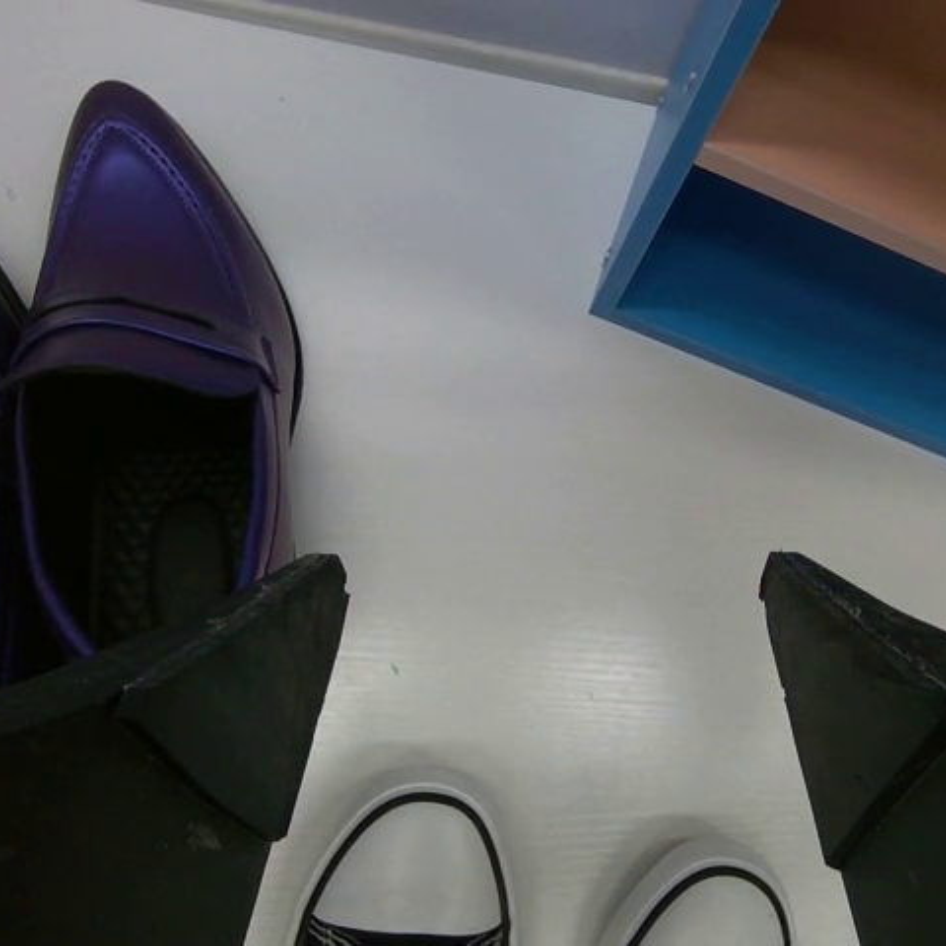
If the sneaker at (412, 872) should be pushed toward the purple shoe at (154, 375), do the fingers go on its right or left side in the camera image?
Answer:
right
Suppose the image is cut down the middle and the two halves trade places. Would the purple shoe then sit in the right-hand half?
Answer:
yes
If the photo is revealed on screen with an upward wipe, which of the purple shoe or the sneaker shows up first?
Answer:
the sneaker
If a wipe transition reveals the image starting from the left edge, is the gripper revealed before or after the sneaker?
Answer:
after
